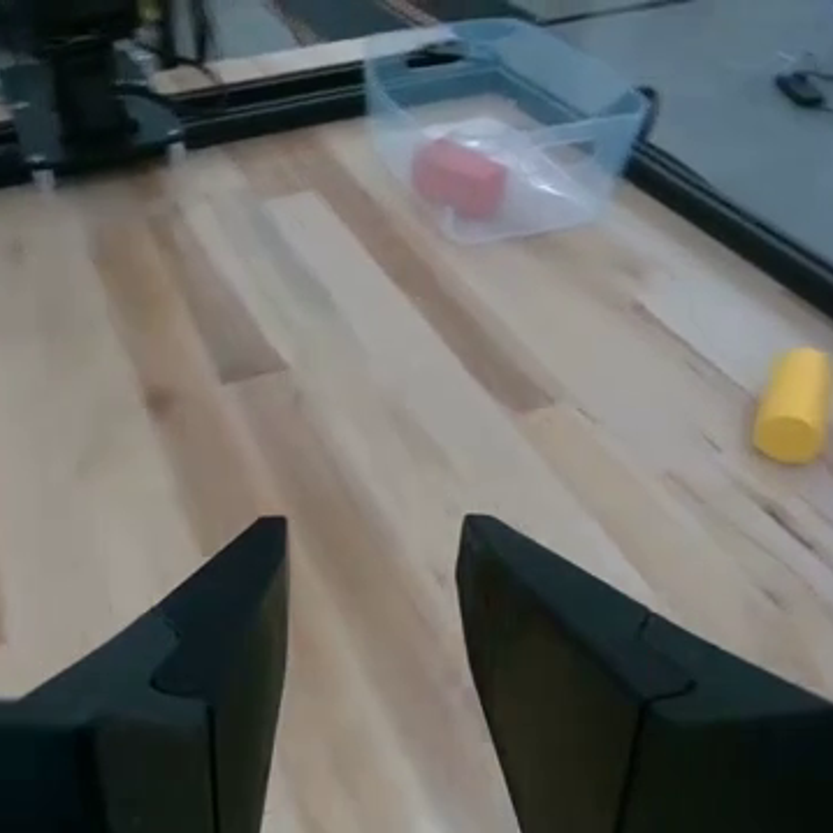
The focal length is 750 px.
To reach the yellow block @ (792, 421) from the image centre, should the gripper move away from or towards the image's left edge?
Away from.
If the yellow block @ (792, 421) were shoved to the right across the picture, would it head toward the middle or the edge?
The edge.
